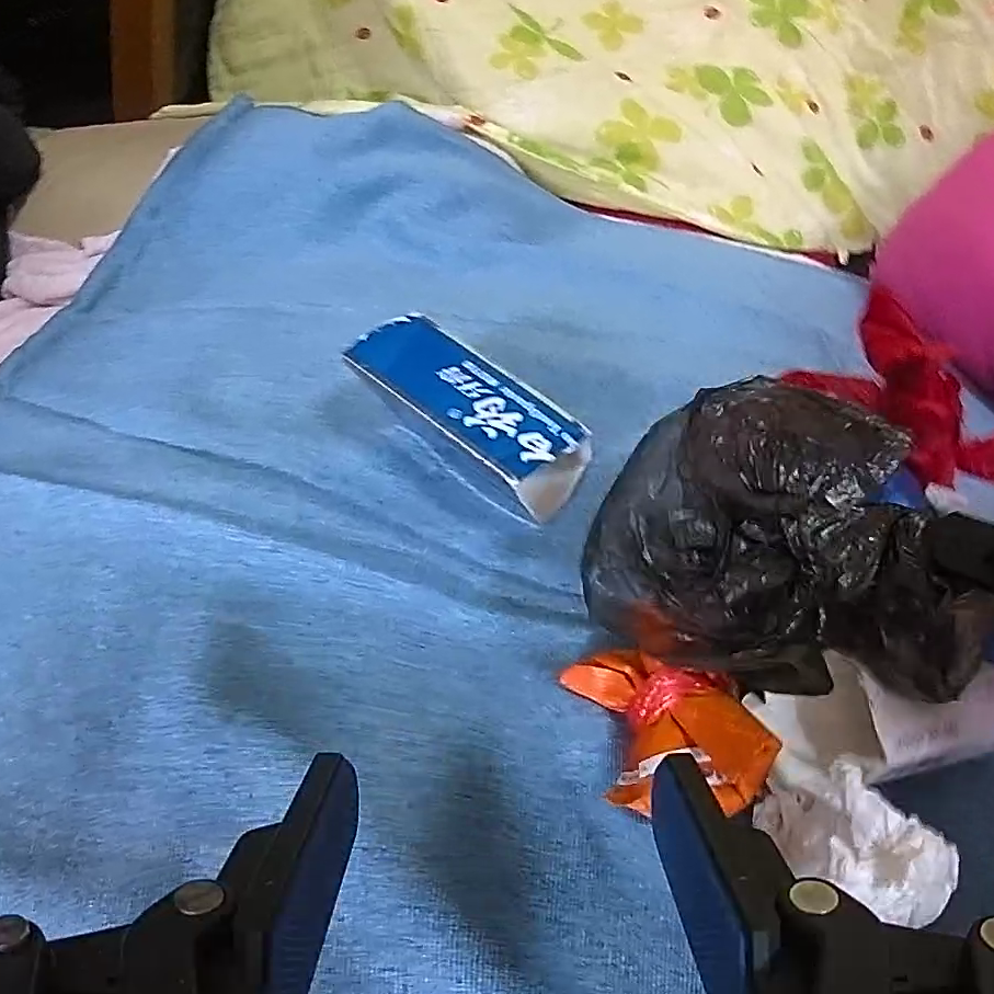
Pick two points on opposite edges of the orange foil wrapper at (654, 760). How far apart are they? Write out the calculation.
Physical size: about 4.4 cm
Endpoints: (638, 814), (683, 670)
Size in pixels = sqrt((683 - 638)^2 + (814 - 670)^2) = 151 px
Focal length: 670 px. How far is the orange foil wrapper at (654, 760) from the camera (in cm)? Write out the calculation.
Distance from the camera = focal length * physical size / size in pixels = 670 * 4.4 / 151 = 19.5 cm
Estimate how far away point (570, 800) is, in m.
0.188
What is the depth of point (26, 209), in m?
0.425
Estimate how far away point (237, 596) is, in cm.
21.8
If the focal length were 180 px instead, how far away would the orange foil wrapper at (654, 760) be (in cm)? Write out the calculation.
Distance from the camera = focal length * physical size / size in pixels = 180 * 4.4 / 151 = 5.2 cm
